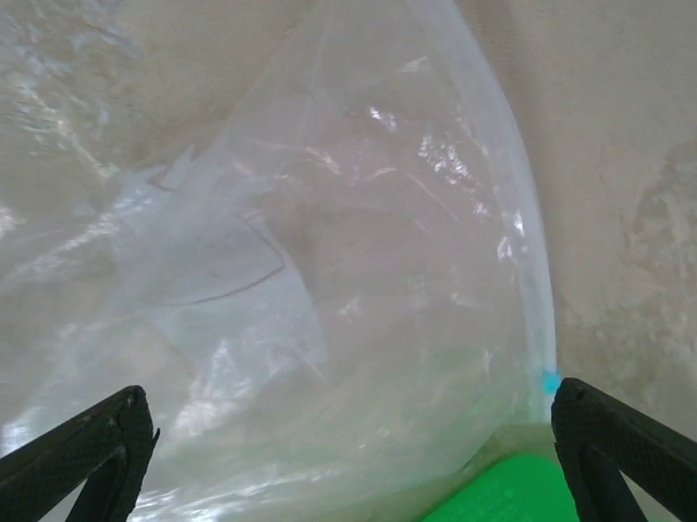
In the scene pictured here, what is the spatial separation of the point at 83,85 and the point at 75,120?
0.050 ft

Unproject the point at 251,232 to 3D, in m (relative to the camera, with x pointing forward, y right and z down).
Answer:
(0.215, -0.047, -0.013)

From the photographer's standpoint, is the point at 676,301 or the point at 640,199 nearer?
the point at 640,199

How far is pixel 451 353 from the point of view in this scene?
0.264m

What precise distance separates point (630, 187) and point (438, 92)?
0.445 feet

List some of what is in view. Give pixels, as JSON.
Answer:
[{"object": "clear zip-top bag", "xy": [327, 273]}]

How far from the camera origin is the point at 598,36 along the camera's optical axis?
218mm

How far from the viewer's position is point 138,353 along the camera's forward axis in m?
0.224

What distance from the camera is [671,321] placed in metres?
0.292

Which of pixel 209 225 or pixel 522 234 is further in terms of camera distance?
pixel 522 234

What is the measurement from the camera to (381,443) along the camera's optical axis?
10.87 inches

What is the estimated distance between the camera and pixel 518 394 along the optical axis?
28.6 centimetres

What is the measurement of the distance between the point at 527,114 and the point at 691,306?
0.631ft

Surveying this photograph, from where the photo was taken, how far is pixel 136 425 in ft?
0.292

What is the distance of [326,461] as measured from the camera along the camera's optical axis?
0.893ft

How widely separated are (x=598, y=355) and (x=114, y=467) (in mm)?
302

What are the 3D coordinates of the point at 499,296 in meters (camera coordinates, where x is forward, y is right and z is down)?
(0.257, 0.094, 0.023)

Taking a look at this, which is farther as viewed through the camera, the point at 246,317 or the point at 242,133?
the point at 246,317
